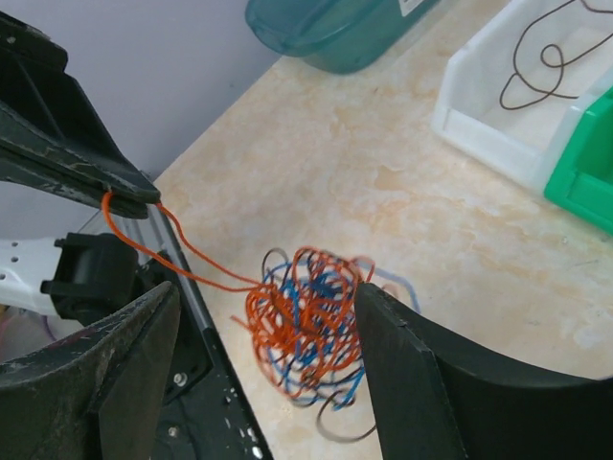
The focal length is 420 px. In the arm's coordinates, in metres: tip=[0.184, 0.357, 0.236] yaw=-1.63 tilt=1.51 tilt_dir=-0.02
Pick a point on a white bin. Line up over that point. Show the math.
White bin: at (501, 134)
Going straight down, the gripper lands at: (428, 413)
Offset right in the picture ≈ 0.112 m
Offset up in the picture ≈ 0.184 m
Picture right, in the arm's axes = (cos(yaw), sin(yaw)) = (cos(-1.63), sin(-1.63)) = (-0.059, -0.998)
Picture up, in the arm's axes = (-sin(yaw), cos(yaw)) = (0.998, -0.059)
Move = offset right × picture right + offset up × picture up = 0.112 × (-0.059, -0.998) + 0.184 × (0.998, -0.059) = (0.177, -0.123) m
Goal = tip + move = (0.184, 0.357) + (0.177, -0.123) = (0.361, 0.234) m
Distance to move = √(0.177² + (-0.123)²) = 0.216 m
Lined up to begin with (within 0.02 m)? 0.216 ≥ 0.02, so no
